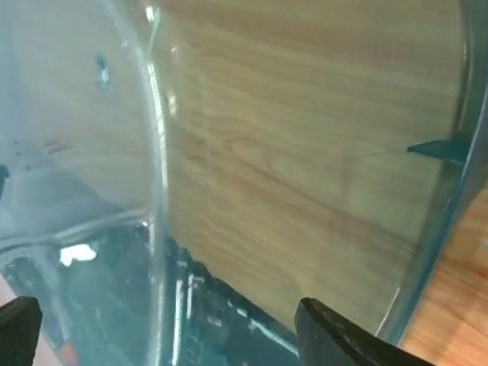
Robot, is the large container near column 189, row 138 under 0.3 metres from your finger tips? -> yes
